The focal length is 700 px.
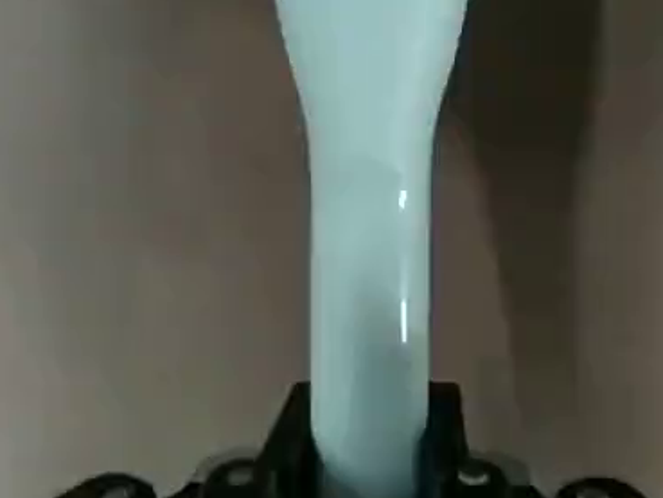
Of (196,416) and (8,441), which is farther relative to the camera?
(8,441)

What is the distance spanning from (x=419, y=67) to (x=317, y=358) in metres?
0.058

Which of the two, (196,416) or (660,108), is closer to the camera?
(660,108)

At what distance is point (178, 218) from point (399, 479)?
0.445 feet

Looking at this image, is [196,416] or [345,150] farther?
[196,416]

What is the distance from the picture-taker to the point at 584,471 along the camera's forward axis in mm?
285

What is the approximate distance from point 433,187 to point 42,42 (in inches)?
5.01

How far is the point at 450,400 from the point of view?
0.139m

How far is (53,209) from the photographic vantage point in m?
0.248

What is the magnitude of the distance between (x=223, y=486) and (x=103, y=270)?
16.4 centimetres

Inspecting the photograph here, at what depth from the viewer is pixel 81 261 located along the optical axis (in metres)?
0.258

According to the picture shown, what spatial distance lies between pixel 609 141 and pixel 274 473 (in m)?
0.149

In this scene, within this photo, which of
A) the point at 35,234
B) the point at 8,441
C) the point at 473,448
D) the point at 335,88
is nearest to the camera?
the point at 335,88

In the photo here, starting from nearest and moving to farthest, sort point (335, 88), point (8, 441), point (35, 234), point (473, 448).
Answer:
point (335, 88) < point (35, 234) < point (473, 448) < point (8, 441)

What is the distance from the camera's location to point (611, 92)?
199 mm

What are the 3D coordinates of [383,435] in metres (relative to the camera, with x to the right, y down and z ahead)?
(0.010, 0.035, 0.135)

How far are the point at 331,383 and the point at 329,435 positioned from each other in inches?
0.42

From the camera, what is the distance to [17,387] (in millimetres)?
296

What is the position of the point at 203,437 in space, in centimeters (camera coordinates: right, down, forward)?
(-5.1, 7.6, 29.9)

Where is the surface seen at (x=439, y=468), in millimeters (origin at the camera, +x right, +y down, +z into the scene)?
(18, 36, 118)

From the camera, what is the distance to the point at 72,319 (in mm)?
273

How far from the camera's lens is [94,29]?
21.1 centimetres

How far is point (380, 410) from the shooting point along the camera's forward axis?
13.4 cm
